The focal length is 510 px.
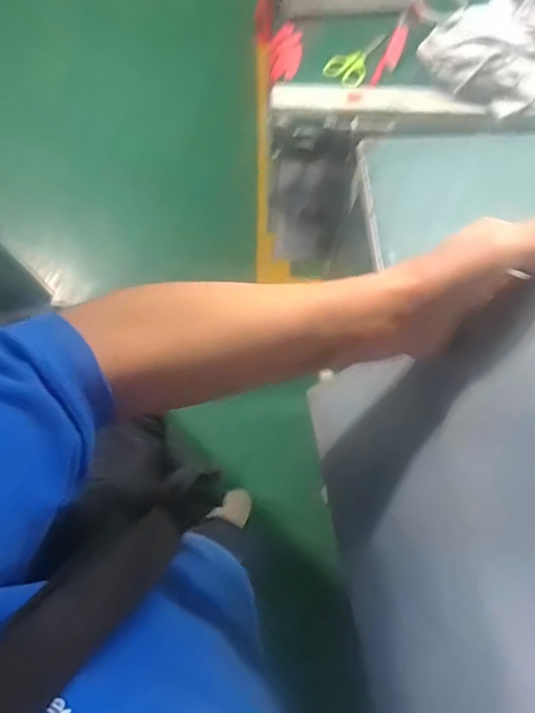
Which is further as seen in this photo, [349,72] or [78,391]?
[349,72]

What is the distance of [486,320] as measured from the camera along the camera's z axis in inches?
10.53

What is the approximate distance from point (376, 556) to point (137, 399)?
18.2cm

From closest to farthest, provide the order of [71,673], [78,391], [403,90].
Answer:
[71,673], [78,391], [403,90]

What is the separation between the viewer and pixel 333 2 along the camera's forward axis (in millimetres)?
744

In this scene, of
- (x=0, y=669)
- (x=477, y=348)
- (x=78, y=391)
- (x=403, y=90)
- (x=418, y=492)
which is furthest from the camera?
(x=403, y=90)

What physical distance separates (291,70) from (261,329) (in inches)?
25.83

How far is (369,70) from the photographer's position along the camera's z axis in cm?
73.6

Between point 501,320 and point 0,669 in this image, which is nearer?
point 0,669

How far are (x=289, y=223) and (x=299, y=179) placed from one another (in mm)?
101

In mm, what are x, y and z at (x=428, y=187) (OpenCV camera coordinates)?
(231, -245, 707)

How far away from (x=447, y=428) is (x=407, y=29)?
2.419 ft

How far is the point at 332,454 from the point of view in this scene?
1.201ft

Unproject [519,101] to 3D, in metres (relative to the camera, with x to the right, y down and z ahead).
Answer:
(0.366, -0.372, 0.705)

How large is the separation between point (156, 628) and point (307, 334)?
0.605 feet

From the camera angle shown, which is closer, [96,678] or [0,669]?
[0,669]

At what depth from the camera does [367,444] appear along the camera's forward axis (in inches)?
13.43

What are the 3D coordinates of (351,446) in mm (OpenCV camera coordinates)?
(57, 59, 352)

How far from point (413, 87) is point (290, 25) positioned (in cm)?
22.5

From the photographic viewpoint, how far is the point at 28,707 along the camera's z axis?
19.1 cm

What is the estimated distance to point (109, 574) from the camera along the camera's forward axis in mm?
260

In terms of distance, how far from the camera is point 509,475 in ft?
0.843

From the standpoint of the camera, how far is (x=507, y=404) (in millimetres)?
258
